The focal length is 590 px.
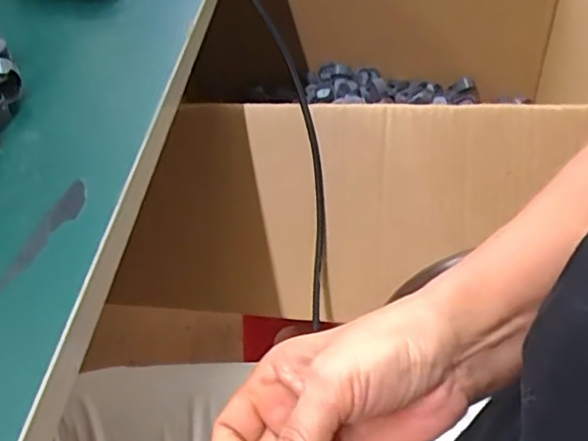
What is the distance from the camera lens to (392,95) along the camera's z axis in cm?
81.0

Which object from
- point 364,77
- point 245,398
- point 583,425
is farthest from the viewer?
point 364,77

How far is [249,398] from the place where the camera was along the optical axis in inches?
11.08

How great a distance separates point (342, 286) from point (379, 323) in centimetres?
22.8

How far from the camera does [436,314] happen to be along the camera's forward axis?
0.272 meters

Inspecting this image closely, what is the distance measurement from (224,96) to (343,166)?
356 mm

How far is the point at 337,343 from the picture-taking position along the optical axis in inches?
10.46

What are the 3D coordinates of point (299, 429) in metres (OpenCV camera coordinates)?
(0.002, 0.088, 0.250)

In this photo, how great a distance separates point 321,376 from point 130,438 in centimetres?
22.0

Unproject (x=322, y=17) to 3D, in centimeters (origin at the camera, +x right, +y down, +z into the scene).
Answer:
(3.9, -28.6, 82.8)

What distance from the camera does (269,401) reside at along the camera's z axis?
10.96 inches

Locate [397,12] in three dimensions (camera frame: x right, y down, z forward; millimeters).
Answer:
(145, -293, 840)

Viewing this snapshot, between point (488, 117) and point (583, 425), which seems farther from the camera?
point (488, 117)

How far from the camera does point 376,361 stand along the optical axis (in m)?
0.252

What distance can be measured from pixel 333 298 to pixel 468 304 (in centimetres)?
22.7

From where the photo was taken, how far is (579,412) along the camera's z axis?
19.7cm

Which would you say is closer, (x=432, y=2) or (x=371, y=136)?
(x=371, y=136)

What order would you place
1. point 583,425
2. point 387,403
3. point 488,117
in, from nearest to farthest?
point 583,425, point 387,403, point 488,117

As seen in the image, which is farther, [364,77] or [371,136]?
[364,77]

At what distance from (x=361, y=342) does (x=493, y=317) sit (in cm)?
6.6

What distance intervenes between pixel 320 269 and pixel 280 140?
0.118 m

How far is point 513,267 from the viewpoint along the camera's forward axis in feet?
0.951

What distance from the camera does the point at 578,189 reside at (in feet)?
1.024
